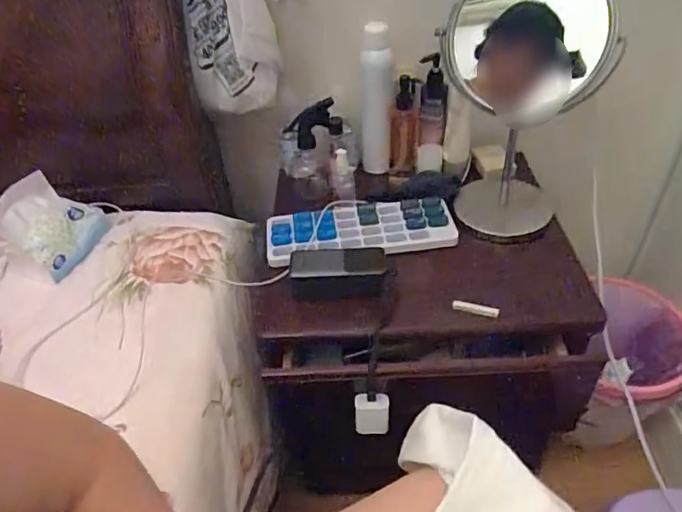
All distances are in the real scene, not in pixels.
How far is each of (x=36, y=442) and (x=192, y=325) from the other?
1.304ft

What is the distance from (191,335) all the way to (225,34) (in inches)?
16.41

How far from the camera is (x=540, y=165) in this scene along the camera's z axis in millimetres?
1308

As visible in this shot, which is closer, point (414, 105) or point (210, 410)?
point (210, 410)

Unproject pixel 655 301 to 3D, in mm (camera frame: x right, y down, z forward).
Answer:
(606, 89, 1036)

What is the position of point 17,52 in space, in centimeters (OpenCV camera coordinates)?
(-48.4, -30.4, 76.6)

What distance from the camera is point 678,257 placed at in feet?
4.39

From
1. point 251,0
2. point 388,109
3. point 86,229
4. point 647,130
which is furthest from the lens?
point 647,130

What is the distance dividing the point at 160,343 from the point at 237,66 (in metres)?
0.40

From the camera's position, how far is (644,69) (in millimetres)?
1049

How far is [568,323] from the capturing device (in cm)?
66.8

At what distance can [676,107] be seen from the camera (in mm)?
1119

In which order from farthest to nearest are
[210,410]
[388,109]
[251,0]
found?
1. [388,109]
2. [251,0]
3. [210,410]

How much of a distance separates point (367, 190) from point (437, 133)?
6.22 inches

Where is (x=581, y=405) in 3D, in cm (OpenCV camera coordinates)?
(32.9, 20.5, 73.1)

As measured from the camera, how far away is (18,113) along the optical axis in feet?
2.66

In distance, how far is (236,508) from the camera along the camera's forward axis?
0.64 meters

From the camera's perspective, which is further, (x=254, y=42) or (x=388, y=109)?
(x=388, y=109)

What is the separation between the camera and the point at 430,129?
0.93 meters

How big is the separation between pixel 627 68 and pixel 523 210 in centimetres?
40.8

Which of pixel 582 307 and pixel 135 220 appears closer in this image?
pixel 582 307

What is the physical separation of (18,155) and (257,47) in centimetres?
43.0

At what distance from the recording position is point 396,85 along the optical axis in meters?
0.86
